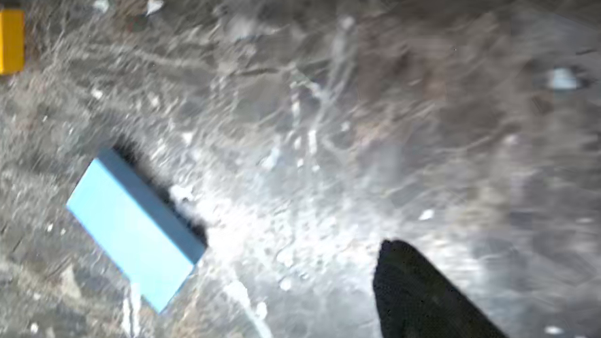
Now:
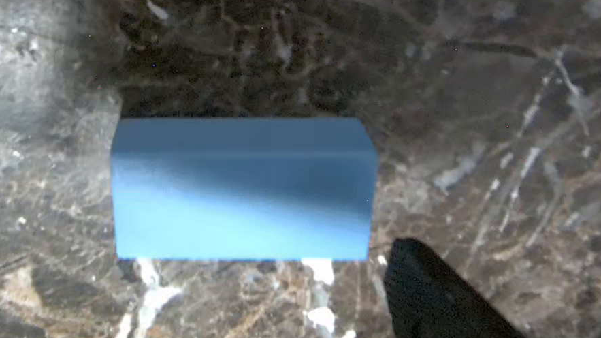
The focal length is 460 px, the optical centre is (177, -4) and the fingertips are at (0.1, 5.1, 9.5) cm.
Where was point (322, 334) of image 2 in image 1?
[243, 307]
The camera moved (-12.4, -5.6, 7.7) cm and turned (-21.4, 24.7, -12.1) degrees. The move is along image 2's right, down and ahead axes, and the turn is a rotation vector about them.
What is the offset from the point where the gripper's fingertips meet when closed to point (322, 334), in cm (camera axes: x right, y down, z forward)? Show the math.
Same point in image 1: (243, 307)
Lens distortion: small
Without the rotation = (243, 307) rotated by (21.4, -24.7, 12.1) degrees = (1, 94)
Parallax in x = 1 - 322 = -321 px
Pixels from centre = 1 - 177 = -176 px
Depth = (focal length × move right - pixels from centre × move ahead) / parallax = (460 × (-12.4) - (-176) × 7.7) / (-321) = (-5704 - (-1355.2)) / (-321) = -4348.8 / (-321) = 13.5 cm
Right of the camera ≈ 4.3 cm
Down from the camera ≈ 9.2 cm
Offset = (right, down, depth) - fingertips = (4.3, 9.2, 13.5) - (0.1, 5.1, 9.5) = (4.2, 4.1, 4.0) cm
Would the fingertips close on that exact spot? no
